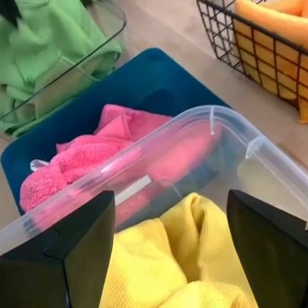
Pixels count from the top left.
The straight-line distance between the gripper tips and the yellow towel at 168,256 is 13.5 cm.
